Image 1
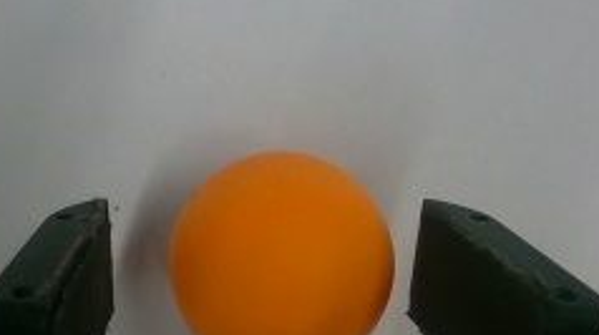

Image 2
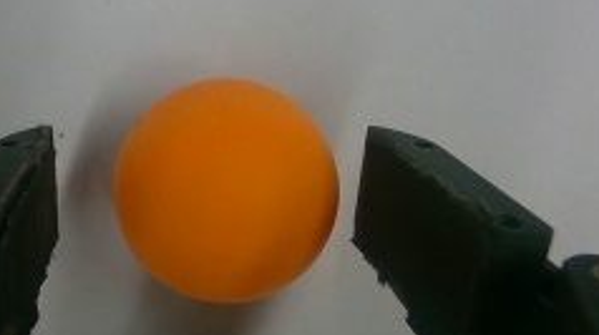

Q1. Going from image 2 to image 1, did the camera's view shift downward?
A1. No.

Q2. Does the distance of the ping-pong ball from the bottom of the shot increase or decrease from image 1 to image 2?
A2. Increase.

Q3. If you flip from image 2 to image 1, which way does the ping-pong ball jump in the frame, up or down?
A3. Down.

